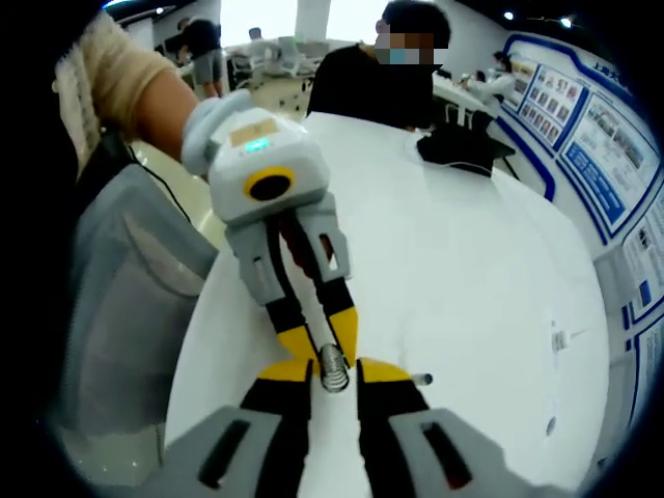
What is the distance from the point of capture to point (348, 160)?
1.270 feet

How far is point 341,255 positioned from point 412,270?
0.16 metres

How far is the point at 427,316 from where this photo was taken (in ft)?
0.80

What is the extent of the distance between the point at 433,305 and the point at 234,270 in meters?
0.25

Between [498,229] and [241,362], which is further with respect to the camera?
[498,229]

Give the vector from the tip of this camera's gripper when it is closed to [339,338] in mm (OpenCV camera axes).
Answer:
(-1, -3, 22)

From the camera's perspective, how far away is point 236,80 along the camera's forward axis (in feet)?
7.95

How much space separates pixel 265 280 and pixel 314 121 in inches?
18.79

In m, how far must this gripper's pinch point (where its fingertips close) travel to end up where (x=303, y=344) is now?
0.03

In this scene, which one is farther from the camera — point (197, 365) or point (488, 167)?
point (488, 167)

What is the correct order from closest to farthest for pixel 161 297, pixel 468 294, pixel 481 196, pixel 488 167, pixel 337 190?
pixel 161 297 < pixel 468 294 < pixel 337 190 < pixel 481 196 < pixel 488 167

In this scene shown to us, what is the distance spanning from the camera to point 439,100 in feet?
4.87

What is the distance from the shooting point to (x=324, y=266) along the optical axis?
15.2 cm

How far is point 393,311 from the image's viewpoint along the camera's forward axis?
243 millimetres

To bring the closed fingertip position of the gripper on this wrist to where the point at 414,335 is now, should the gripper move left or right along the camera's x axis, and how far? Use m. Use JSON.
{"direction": "right", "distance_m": 0.087}

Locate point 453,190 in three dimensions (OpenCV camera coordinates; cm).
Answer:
(24.2, -13.4, 38.7)

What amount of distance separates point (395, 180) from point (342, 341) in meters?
0.32

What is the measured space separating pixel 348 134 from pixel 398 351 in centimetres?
44.8

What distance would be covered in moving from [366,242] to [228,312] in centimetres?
19.4

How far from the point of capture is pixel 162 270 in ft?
0.73

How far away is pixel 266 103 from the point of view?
2235mm

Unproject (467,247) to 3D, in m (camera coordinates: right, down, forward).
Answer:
(0.214, -0.014, 0.310)

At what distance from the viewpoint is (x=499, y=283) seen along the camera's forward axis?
281 millimetres

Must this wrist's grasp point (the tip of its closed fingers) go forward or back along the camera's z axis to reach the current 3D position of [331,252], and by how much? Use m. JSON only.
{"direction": "forward", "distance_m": 0.033}

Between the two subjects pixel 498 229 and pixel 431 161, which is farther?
pixel 431 161

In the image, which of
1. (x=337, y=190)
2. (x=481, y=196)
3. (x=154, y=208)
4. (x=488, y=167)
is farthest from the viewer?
(x=488, y=167)

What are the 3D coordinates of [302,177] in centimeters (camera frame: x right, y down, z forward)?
(-1.7, -4.0, 10.7)
